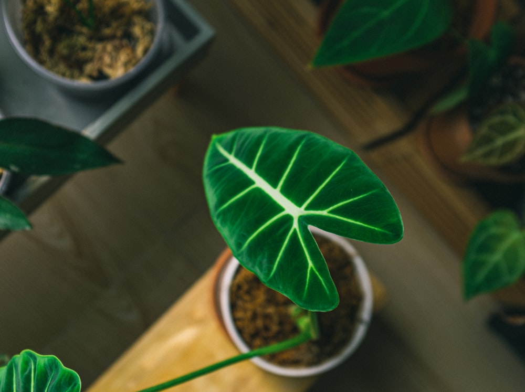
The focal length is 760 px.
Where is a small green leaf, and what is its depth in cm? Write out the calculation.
Position in the image: (291, 202)
Opposite edges: (206, 154), (394, 242)
Span in pixels = √((394 − 206)² + (242 − 154)²) = 208 px
Physical span ≈ 12.8 cm
Depth = focal length × physical span ÷ span in pixels = 760 × 12.8 ÷ 208 = 46.8 cm
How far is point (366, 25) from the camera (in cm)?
60.9
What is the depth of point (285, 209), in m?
0.472
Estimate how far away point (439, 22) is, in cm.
62.3
